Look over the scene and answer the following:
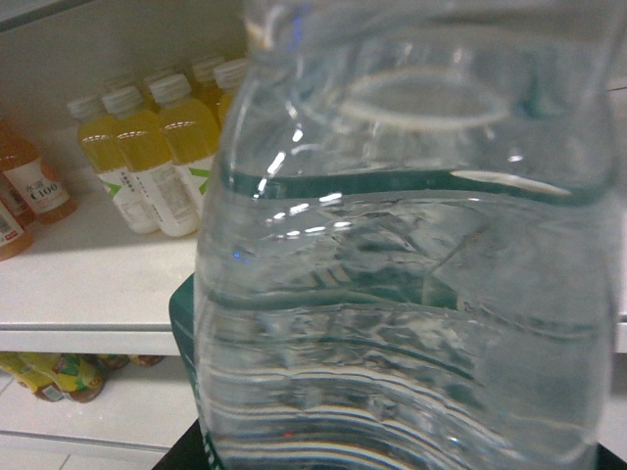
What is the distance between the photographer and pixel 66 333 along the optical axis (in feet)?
1.363

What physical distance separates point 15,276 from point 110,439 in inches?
12.30

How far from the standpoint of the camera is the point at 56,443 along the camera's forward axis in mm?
681

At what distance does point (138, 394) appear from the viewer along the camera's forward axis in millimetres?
709

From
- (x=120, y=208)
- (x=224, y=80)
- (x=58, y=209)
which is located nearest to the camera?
(x=224, y=80)

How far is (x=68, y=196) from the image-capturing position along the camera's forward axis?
26.55 inches

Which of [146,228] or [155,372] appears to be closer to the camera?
[146,228]

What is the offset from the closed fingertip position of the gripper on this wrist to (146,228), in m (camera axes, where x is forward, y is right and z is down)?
(0.425, -0.243, -0.046)

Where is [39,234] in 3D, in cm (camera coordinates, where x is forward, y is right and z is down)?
(63.1, -45.4, -1.8)

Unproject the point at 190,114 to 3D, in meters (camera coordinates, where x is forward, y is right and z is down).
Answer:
(0.405, -0.135, -0.137)

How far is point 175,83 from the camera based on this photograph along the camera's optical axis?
0.399 meters

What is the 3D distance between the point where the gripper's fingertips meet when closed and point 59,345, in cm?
44.8

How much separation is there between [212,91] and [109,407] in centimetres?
59.6

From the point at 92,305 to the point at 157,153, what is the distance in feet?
0.610

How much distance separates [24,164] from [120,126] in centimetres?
29.5

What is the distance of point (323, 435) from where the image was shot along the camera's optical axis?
8.9cm

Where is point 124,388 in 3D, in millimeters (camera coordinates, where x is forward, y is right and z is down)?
(730, -365, 267)

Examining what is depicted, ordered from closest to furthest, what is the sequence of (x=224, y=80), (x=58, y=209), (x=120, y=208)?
(x=224, y=80) < (x=120, y=208) < (x=58, y=209)

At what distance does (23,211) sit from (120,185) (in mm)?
262

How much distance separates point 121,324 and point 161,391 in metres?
0.364

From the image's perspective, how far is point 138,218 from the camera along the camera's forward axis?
51.5 centimetres

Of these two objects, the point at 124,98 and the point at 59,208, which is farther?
the point at 59,208

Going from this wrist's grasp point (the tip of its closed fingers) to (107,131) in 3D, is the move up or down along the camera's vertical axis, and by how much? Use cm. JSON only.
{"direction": "up", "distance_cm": 15.6}

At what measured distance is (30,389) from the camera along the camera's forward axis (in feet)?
2.342

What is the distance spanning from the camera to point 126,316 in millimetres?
404
